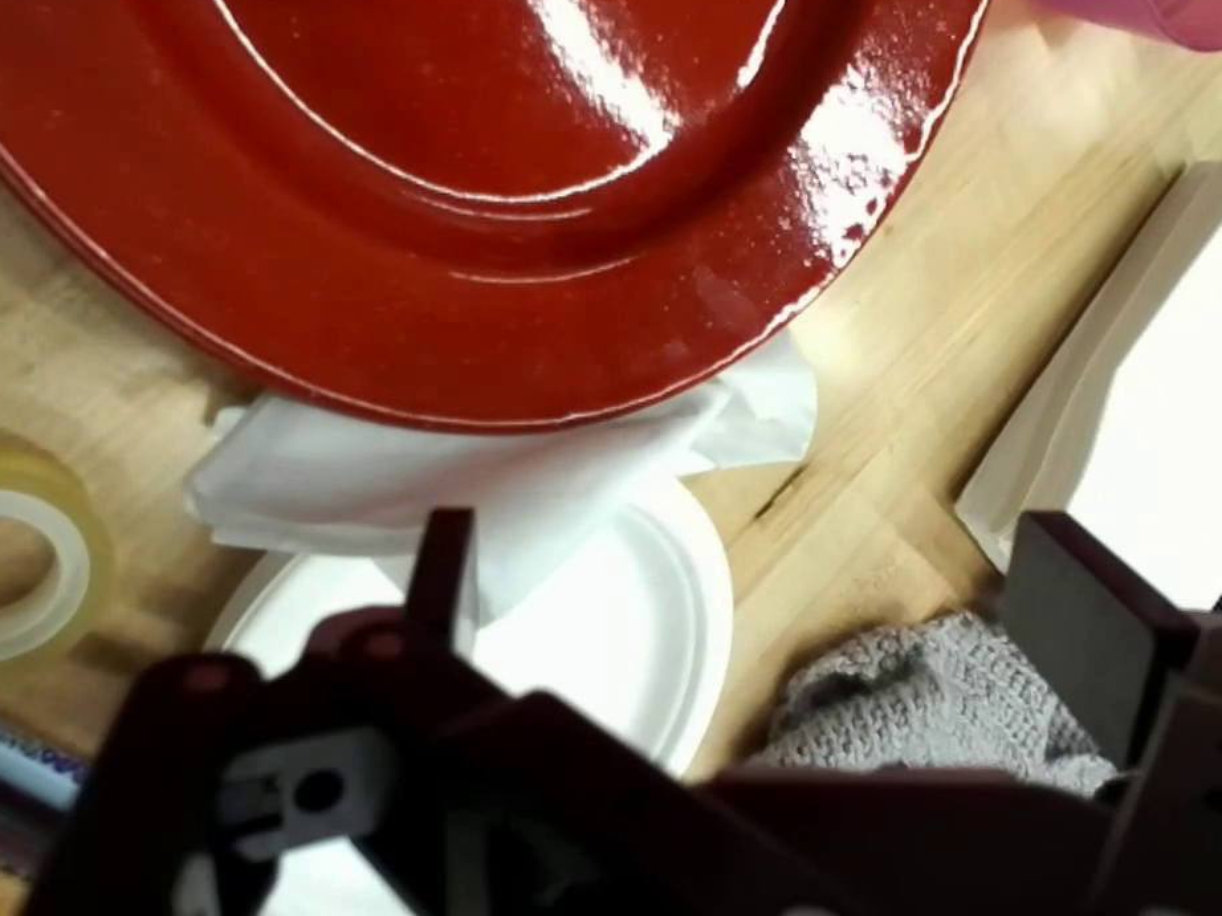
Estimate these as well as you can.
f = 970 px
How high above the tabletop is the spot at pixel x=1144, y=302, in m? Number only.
0.031

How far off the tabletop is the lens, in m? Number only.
0.204

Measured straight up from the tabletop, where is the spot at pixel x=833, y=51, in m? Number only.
0.016

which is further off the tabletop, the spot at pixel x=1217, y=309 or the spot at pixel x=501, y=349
spot at pixel x=1217, y=309

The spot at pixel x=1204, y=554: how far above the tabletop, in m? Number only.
0.048

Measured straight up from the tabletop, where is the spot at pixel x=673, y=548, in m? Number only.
0.027

